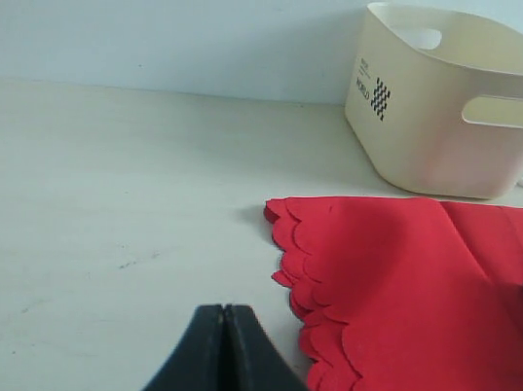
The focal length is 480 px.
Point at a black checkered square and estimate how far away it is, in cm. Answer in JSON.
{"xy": [381, 97], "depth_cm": 51.8}
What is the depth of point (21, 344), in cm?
30.8
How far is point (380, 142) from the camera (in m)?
0.53
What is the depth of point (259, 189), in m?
0.49
